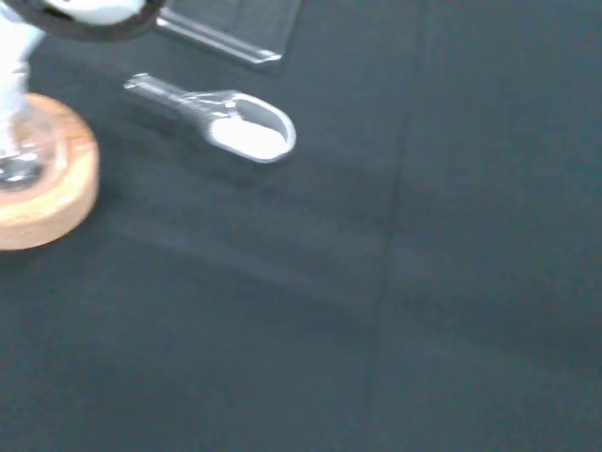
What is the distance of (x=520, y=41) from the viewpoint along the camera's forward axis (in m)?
0.51

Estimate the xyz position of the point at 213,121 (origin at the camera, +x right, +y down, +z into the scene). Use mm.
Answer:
(-58, -67, 365)

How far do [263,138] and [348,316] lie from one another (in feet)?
0.41

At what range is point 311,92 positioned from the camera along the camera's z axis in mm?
408

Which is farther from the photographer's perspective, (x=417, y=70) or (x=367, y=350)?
(x=417, y=70)

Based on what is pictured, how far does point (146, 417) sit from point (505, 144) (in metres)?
0.33

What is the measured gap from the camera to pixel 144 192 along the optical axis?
1.094ft

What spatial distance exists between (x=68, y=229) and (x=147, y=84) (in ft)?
0.37

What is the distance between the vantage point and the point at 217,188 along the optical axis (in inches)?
13.78

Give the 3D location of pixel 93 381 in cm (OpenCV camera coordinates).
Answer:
(-10.2, 7.5, 28.2)

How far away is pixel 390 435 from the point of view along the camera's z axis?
12.50 inches

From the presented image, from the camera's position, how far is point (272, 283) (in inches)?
13.18

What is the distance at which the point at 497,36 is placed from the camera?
1.654 ft

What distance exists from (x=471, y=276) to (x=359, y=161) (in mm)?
107

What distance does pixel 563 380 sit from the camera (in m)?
0.37

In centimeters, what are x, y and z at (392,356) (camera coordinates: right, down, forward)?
(5.2, 7.6, 33.9)

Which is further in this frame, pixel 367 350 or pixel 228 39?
pixel 228 39

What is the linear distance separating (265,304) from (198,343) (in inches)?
1.73

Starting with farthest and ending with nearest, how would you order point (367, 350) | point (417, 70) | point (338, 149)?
point (417, 70) > point (338, 149) > point (367, 350)

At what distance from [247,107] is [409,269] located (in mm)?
148

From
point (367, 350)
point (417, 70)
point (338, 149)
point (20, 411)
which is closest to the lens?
point (20, 411)

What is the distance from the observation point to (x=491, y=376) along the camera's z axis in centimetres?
35.4

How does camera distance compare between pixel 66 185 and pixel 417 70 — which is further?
pixel 417 70
